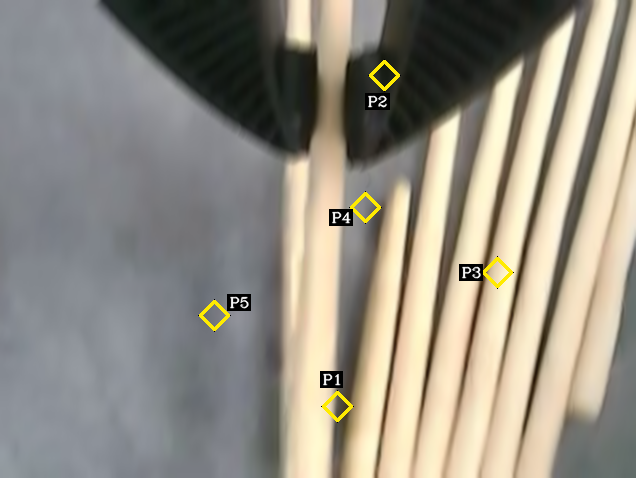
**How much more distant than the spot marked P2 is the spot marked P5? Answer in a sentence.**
How much farther the spot marked P5 is than the spot marked P2 from the camera: 0.02 m.

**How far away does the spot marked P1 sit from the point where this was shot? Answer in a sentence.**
Seen from the camera, the spot marked P1 lies at a depth of 0.13 m.

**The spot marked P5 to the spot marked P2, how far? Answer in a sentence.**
A string stretched from the spot marked P5 to the spot marked P2 would measure 0.05 m.

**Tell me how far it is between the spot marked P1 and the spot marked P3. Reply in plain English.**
Straight-line distance, the spot marked P1 to the spot marked P3: 0.04 m.

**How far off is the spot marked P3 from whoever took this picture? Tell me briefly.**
The spot marked P3 sits 0.14 m from the camera.

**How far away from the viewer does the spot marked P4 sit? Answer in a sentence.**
The distance from the camera to the spot marked P4 is 0.15 m.

